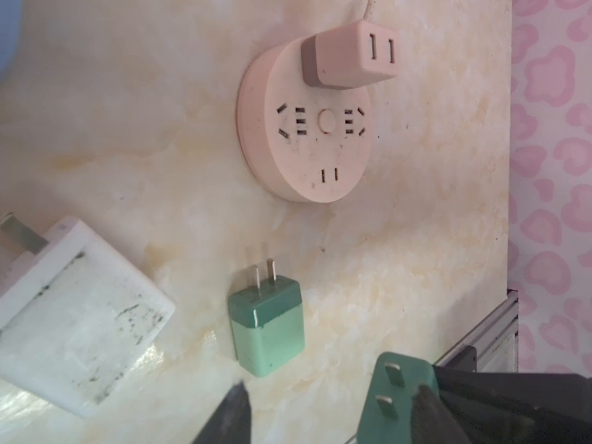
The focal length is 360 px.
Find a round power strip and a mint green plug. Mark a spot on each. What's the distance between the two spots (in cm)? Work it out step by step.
Round power strip: at (304, 128), depth ~ 22.0 cm
Mint green plug: at (265, 307), depth ~ 20.8 cm
Gap across the image ~ 10.2 cm
Depth gap = 22.0 - 20.8 = 1.2 cm
Distance = sqrt(gap across the image**2 + depth gap**2) = sqrt(10.2**2 + 1.2**2) = 10.3 cm
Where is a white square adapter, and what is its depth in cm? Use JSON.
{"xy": [60, 327], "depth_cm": 13.4}
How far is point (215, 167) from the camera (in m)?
0.209
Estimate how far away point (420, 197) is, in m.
0.379
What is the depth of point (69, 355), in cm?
13.6
